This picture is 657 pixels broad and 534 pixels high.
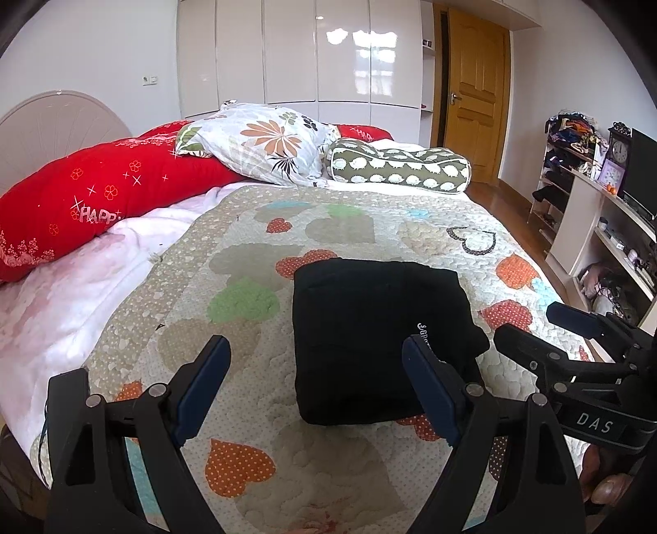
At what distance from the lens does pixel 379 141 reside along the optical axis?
1.111 m

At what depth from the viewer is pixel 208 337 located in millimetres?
271

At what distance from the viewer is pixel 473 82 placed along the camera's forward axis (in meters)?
1.747

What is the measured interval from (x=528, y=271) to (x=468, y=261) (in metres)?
0.127

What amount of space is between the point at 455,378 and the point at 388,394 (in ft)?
0.419

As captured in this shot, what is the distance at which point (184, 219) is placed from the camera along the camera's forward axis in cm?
50.4

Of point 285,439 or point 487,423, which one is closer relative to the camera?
point 487,423

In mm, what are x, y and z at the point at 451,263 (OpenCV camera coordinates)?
(218, -9, 366)

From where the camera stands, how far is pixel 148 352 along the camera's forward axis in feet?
0.804

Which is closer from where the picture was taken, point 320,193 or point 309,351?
point 309,351

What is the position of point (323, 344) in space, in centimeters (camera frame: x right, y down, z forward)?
(0.6, 6.5, 21.0)

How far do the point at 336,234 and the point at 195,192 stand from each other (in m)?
0.444

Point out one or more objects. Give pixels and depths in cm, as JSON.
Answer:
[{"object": "folded pants", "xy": [370, 329], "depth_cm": 22.7}]

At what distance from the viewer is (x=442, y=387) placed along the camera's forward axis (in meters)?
0.074

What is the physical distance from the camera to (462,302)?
0.245 metres

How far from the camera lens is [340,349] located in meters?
0.207

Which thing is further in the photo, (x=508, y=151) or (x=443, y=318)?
(x=508, y=151)

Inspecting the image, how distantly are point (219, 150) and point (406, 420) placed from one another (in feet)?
2.237
